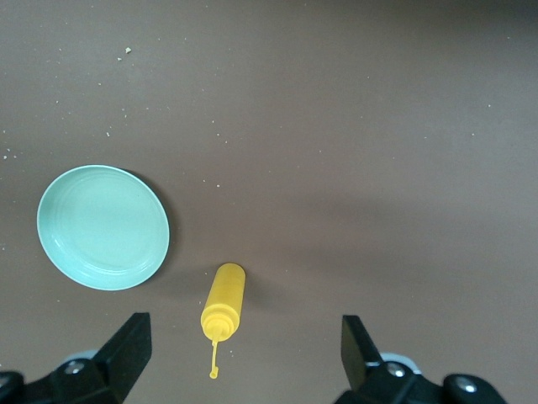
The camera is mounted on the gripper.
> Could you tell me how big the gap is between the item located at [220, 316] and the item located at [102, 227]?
approximately 0.082 m
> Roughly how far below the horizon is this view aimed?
approximately 77 degrees
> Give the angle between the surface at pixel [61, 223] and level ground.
approximately 16 degrees
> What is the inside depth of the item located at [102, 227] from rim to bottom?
approximately 0.021 m
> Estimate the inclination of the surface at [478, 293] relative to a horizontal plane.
approximately 0 degrees
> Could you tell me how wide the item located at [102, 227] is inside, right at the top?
approximately 0.187 m
